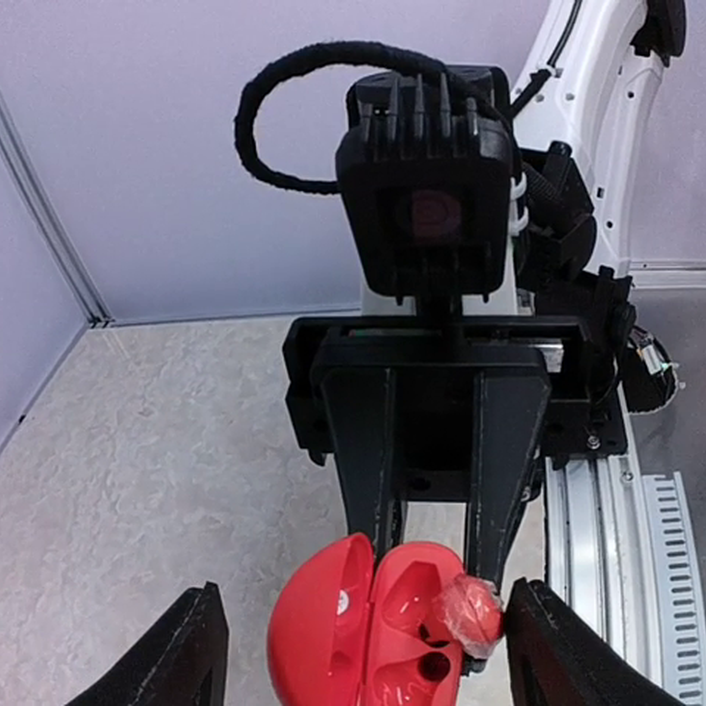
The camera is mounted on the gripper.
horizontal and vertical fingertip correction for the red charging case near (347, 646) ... Left: 0.1 in, down: 0.3 in.
